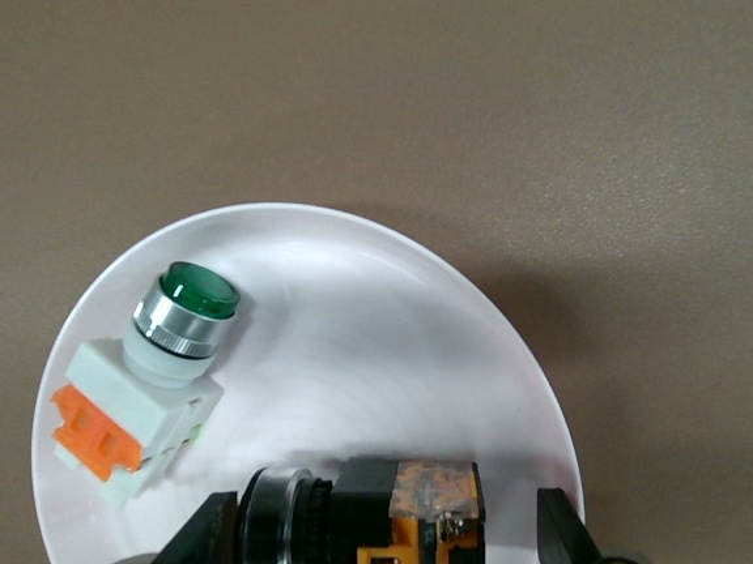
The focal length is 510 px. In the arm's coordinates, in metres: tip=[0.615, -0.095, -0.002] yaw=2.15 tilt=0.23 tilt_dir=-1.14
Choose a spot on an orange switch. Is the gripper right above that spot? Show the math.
Orange switch: at (353, 530)
Going straight down, the gripper lands at: (388, 499)
Gap right in the image ≈ -0.001 m
Gap up in the image ≈ 0.004 m
Image right, in the arm's axes = (cos(yaw), sin(yaw)) = (cos(2.15), sin(2.15)) = (-0.547, 0.837)
Image up, in the arm's axes = (-sin(yaw), cos(yaw)) = (-0.837, -0.547)
Move = gap right * image right + gap up * image up = -0.001 * (-0.547, 0.837) + 0.004 * (-0.837, -0.547) = (-0.003, -0.003) m
Goal = tip + move = (0.615, -0.095) + (-0.003, -0.003) = (0.612, -0.098) m
Distance to move = sqrt((-0.003)^2 + (-0.003)^2) = 0.004 m
Lined up (within 0.02 m)? 0.004 < 0.02, so yes
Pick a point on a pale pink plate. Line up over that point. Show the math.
Pale pink plate: at (392, 327)
Going straight down, the gripper lands at: (388, 499)
Gap right in the image ≈ 0.001 m
Gap up in the image ≈ 0.055 m
Image right, in the arm's axes = (cos(yaw), sin(yaw)) = (cos(2.15), sin(2.15)) = (-0.547, 0.837)
Image up, in the arm's axes = (-sin(yaw), cos(yaw)) = (-0.837, -0.547)
Move = gap right * image right + gap up * image up = 0.001 * (-0.547, 0.837) + 0.055 * (-0.837, -0.547) = (-0.047, -0.029) m
Goal = tip + move = (0.615, -0.095) + (-0.047, -0.029) = (0.568, -0.124) m
Distance to move = sqrt((-0.047)^2 + (-0.029)^2) = 0.055 m
Lined up before the move (within 0.02 m)? 0.055 >= 0.02, so no
